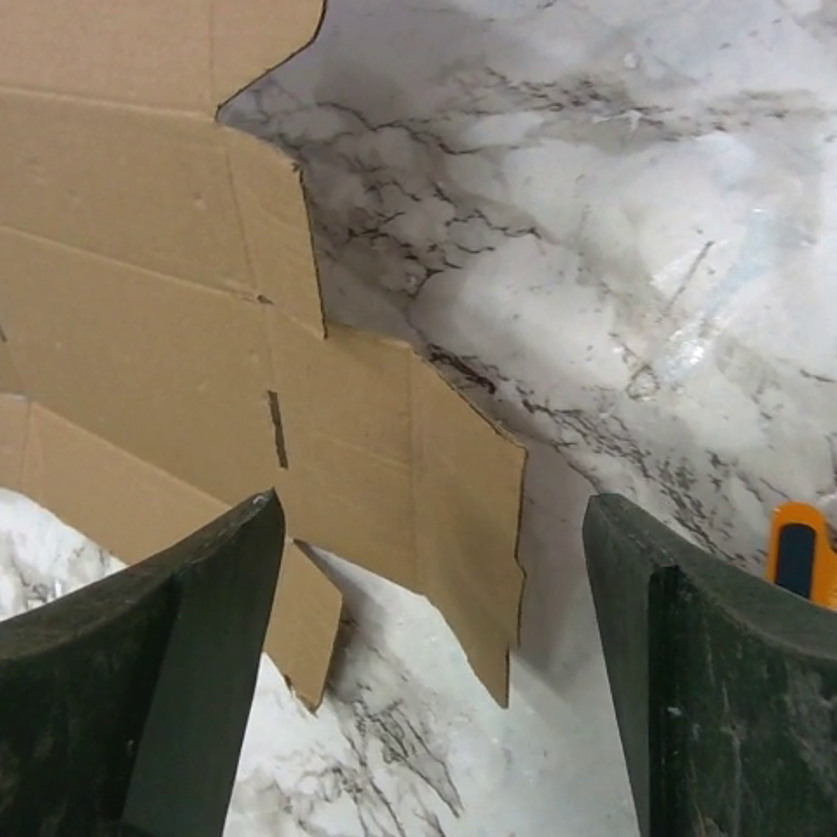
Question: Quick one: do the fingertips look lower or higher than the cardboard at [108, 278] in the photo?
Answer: lower

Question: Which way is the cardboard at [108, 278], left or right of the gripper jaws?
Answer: left

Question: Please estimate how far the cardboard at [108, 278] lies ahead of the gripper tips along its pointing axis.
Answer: 0.106 metres

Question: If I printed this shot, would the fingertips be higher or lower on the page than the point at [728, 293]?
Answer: lower

